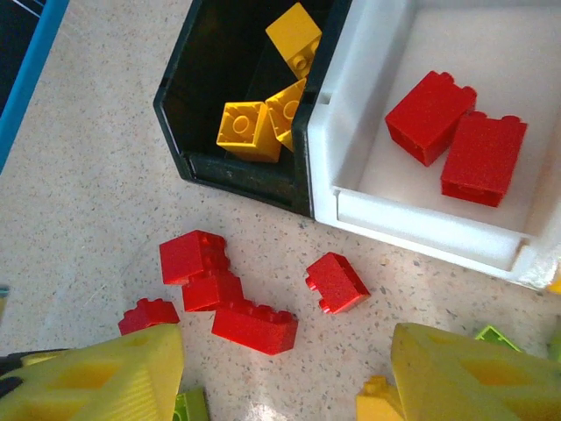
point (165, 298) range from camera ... 29.3 cm
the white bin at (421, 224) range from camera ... 17.6 cm
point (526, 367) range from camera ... 6.5 cm
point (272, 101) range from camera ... 23.0 cm
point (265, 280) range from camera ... 25.5 cm
